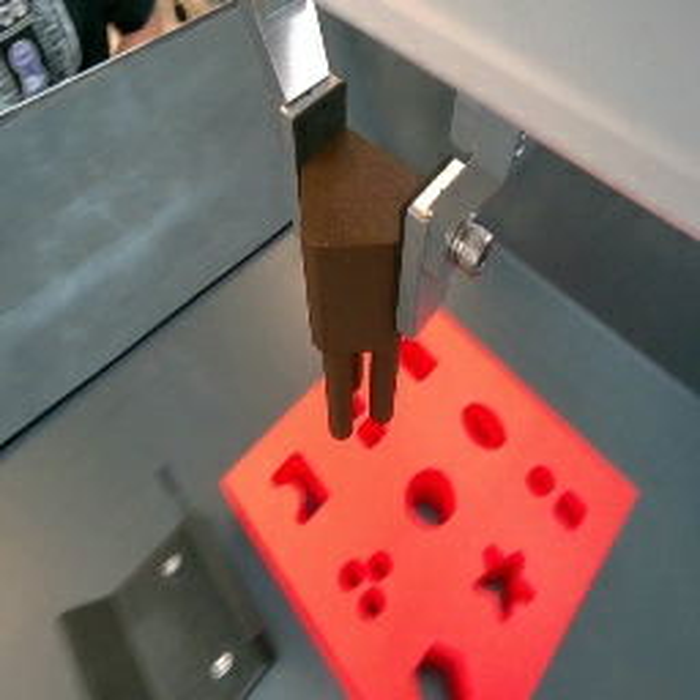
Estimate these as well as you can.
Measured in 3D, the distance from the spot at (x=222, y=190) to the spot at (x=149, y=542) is 308 millimetres.
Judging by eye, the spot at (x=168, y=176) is 485 millimetres from the camera.
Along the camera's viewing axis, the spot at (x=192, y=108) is 499 millimetres out.
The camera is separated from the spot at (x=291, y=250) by 534 millimetres.
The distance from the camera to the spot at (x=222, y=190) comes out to 513 millimetres.
